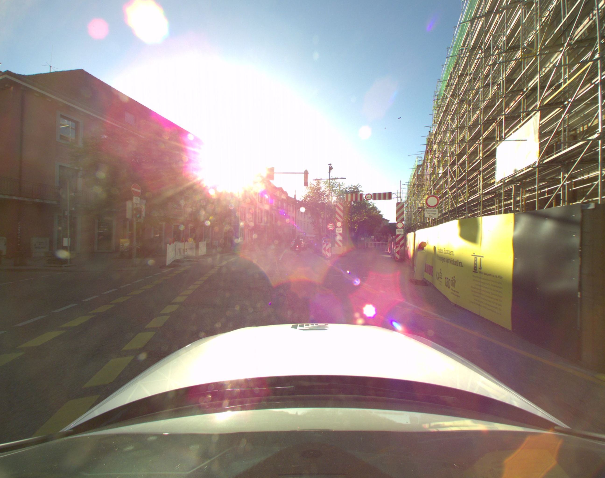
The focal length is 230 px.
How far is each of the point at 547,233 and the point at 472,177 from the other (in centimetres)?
1722

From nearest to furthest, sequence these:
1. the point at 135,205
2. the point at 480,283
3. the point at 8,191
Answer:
the point at 480,283, the point at 135,205, the point at 8,191

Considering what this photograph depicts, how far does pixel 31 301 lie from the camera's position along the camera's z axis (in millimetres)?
5259

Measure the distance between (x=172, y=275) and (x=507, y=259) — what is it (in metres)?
9.96

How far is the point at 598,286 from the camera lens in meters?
2.73

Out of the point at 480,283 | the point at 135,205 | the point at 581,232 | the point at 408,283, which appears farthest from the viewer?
the point at 135,205

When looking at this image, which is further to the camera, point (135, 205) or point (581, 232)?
point (135, 205)

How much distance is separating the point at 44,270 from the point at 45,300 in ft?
23.5

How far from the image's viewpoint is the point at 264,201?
45234 millimetres

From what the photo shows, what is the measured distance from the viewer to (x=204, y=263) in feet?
39.0

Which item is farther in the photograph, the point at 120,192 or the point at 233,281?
the point at 120,192

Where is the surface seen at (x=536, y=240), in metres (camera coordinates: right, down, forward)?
(3.40, 0.05, 3.35)

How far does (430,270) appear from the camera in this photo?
7.99m

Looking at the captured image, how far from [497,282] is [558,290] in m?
1.03

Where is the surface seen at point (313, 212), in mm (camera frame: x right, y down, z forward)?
(1189, -4221, 38397)

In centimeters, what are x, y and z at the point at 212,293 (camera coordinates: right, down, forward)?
(-245, 144, 591)

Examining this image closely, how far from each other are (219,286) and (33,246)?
17.5m

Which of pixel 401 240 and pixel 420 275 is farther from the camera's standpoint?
pixel 401 240

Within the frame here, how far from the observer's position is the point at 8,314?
14.6 ft

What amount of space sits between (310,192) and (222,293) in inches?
1228

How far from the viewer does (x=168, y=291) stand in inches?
240

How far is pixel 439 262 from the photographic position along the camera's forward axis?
6662 mm

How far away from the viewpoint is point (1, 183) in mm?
14457
